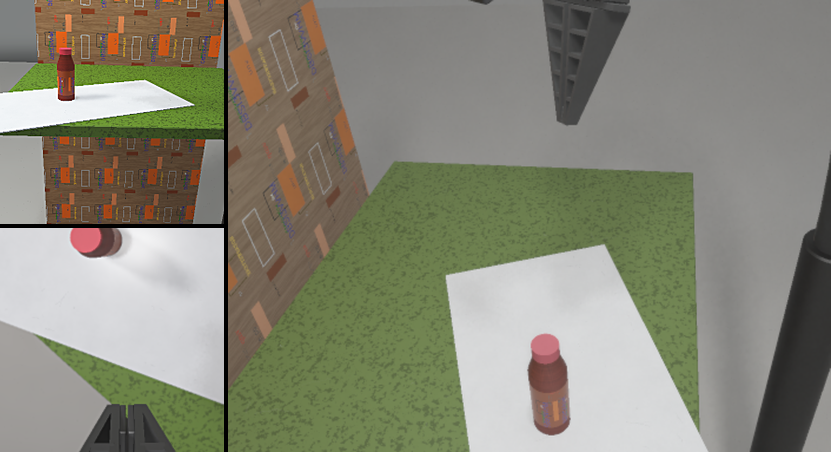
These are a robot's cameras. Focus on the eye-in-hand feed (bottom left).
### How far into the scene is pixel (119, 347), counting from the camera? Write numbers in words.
forty-eight centimetres

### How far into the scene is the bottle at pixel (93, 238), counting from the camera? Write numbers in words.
thirty-two centimetres

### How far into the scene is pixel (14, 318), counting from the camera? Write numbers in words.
forty-nine centimetres

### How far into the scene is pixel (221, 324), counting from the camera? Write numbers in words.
forty-six centimetres

